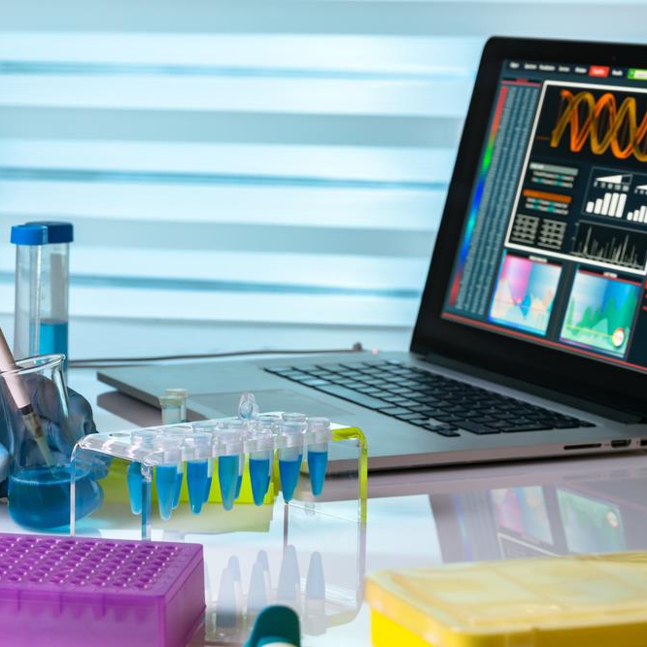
### Which one is more in the foreground, the laptop keyboard at pixel (425, 397) or the pcr tube at pixel (168, 471)?
The pcr tube

### depth of pixel (245, 256)
Around 145.8 cm

### distance from camera to pixel (44, 321)?
Around 115.2 cm

### Determine whether pixel (561, 210) or pixel (449, 484) is closer to the camera.
Pixel (449, 484)

### Distance of the laptop keyboard at pixel (425, 397) relative to the pcr tube at pixel (168, 471)?
Around 33.4 cm

